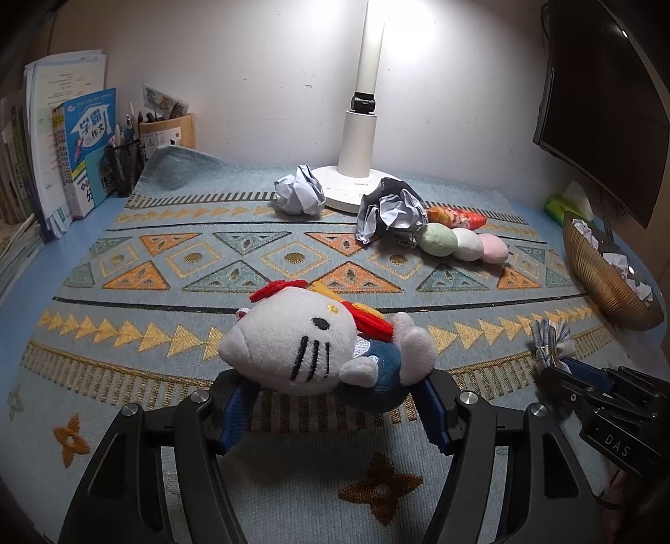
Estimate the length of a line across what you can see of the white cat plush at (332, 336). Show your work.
Physical span ~ 3.7 cm
Endpoints: (314, 394), (343, 302)
Span in the image = sqrt((343 - 314)**2 + (394 - 302)**2) = 96 px
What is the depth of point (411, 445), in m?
0.117
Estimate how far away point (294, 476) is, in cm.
10.1
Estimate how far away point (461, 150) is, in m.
0.403
